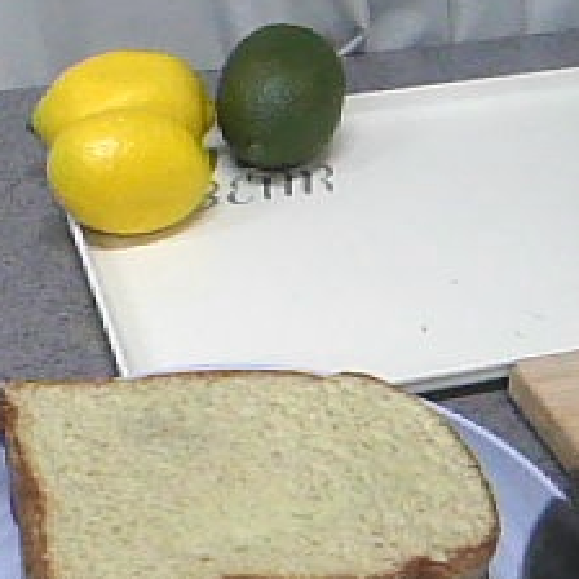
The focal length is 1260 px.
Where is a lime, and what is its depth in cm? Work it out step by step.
Pixel: (285, 76)
Endpoints: (280, 24), (280, 166)
Size in pixels = 166 - 24 = 142 px
Actual size ≈ 7.2 cm
Distance from the camera = focal length × actual size / size in pixels = 1260 × 7.2 / 142 = 63.9 cm
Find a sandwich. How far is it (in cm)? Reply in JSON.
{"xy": [257, 549], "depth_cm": 34.5}
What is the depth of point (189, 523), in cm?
35.2
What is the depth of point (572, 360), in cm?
49.3
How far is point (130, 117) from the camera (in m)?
0.583
